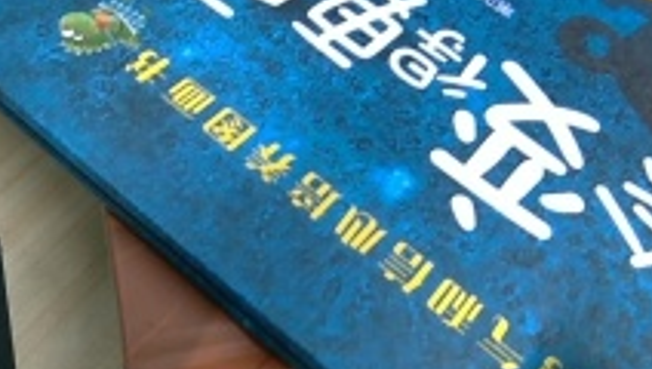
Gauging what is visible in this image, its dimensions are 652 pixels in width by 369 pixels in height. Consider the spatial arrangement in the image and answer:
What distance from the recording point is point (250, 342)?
98mm

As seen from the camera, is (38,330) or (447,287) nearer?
(447,287)

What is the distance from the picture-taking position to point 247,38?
0.12m

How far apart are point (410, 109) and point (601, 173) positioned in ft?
0.11

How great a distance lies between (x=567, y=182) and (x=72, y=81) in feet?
0.27

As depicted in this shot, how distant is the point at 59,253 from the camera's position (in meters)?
0.14

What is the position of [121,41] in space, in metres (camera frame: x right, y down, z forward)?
(-0.035, -0.025, 0.114)

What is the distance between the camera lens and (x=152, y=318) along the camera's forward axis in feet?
0.33

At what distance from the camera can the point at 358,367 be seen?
8.7 cm

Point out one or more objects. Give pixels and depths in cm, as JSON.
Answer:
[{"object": "orange-edged book", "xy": [186, 345], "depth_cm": 9.9}]

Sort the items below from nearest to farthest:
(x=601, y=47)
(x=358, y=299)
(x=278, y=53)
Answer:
(x=358, y=299) < (x=278, y=53) < (x=601, y=47)

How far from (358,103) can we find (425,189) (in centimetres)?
2.0

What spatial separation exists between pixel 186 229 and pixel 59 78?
34mm

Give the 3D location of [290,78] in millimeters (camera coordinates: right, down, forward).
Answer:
(-6, -18, 116)

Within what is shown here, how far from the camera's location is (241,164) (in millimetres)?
102

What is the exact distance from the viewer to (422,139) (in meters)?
0.11

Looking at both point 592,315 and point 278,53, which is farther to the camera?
point 278,53

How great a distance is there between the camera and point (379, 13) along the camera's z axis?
135 mm
